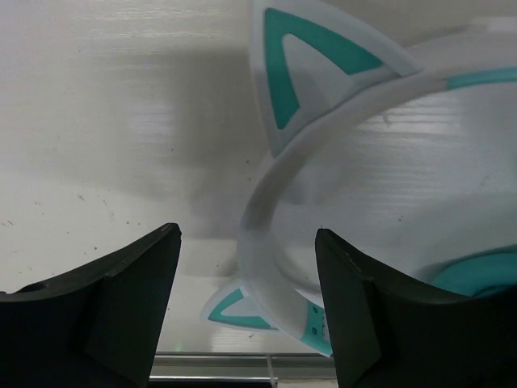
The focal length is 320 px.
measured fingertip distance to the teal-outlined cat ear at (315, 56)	8.4 centimetres
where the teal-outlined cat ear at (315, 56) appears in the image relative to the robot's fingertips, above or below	above
